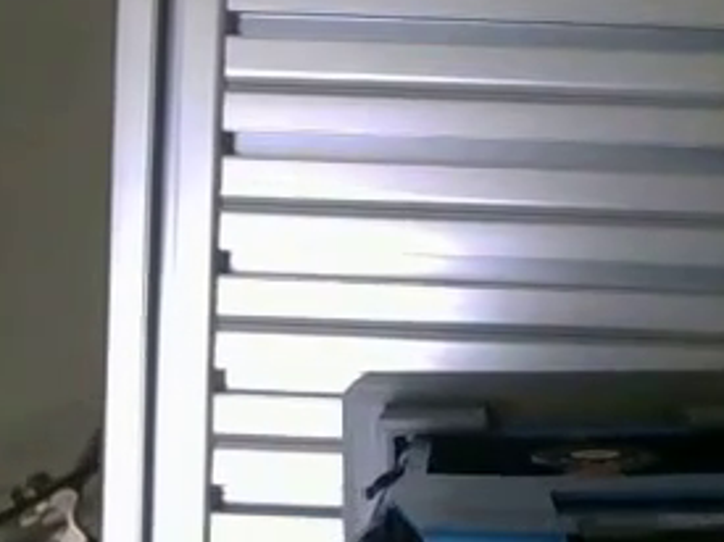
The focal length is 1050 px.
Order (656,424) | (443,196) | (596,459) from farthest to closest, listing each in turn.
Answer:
(443,196), (656,424), (596,459)

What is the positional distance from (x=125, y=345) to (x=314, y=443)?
7.1cm

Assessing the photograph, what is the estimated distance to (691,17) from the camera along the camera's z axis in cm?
33.9

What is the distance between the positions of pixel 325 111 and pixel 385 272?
57 mm

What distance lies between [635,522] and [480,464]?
3.16 inches

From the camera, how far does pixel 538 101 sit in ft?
1.130

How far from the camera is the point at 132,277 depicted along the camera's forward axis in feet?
1.165

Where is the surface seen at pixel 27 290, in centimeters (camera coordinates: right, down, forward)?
(-34.1, 2.2, 110.2)

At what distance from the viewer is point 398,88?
350 millimetres

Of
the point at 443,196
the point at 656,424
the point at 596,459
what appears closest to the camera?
the point at 596,459

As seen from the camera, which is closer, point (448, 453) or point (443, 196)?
point (448, 453)

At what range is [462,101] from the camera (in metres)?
0.347

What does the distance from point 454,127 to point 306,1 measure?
65 millimetres

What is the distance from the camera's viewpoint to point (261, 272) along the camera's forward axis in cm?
35.5

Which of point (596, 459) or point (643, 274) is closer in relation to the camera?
point (596, 459)

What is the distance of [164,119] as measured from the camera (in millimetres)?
361

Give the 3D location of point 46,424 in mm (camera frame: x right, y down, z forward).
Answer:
(-324, 160, 1096)

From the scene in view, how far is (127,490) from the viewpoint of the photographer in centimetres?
35.5

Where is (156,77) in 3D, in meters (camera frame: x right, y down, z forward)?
(-0.068, -0.064, 0.358)

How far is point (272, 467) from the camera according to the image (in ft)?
1.150

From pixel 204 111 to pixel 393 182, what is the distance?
0.221ft

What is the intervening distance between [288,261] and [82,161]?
796mm
